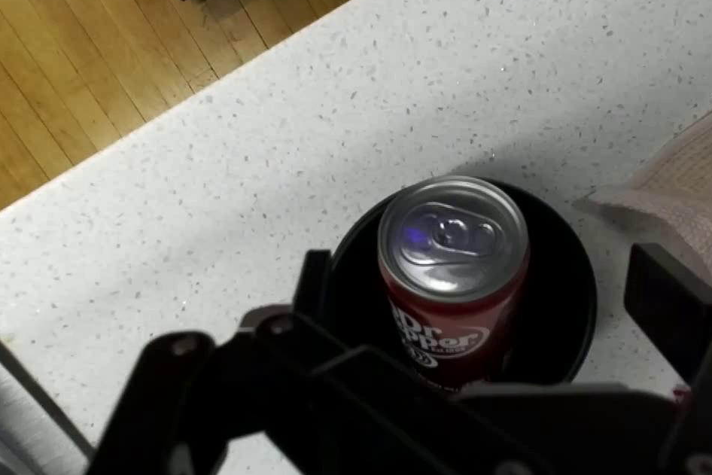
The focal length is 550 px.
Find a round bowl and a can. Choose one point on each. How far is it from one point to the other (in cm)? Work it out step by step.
Round bowl: at (563, 296), depth ≈ 25.2 cm
Can: at (456, 317), depth ≈ 20.5 cm
Difference in the image plane ≈ 5.6 cm
Depth difference = 25.2 - 20.5 = 4.7 cm
Straight-line distance = √(difference in the image plane² + depth difference²) = √(5.6² + 4.7²) = 7.3 cm
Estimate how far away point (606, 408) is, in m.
0.094
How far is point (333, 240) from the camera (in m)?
0.292
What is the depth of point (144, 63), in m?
1.185
